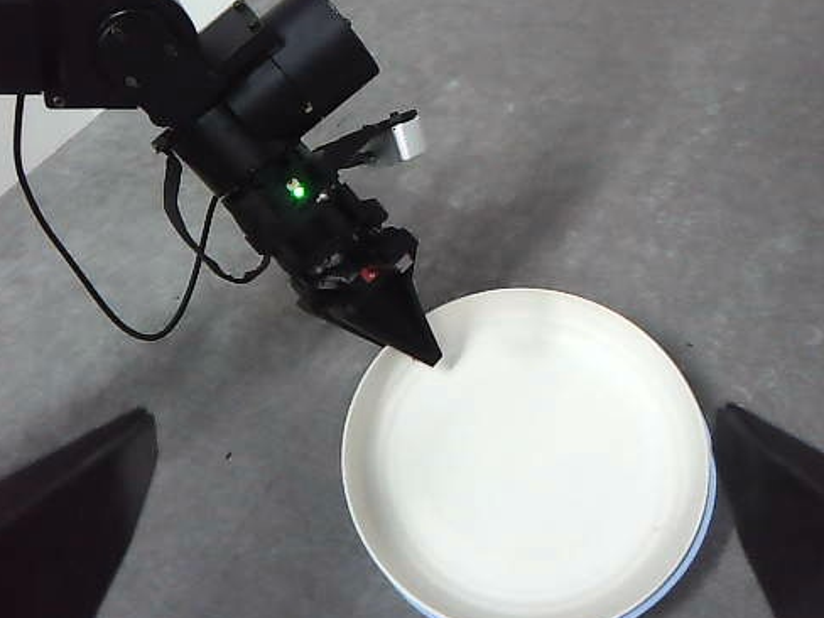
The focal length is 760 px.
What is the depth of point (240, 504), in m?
0.48
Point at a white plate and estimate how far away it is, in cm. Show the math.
Location: (527, 478)
Endpoints: (391, 579), (668, 357)
Apparent size = √((668 − 391)² + (579 − 357)²) = 355 px
Real size ≈ 19.9 cm
Distance from the camera = focal length × real size ÷ apparent size = 760 × 19.9 ÷ 355 = 42.6 cm
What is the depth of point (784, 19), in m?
0.71
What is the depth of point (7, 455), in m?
0.56
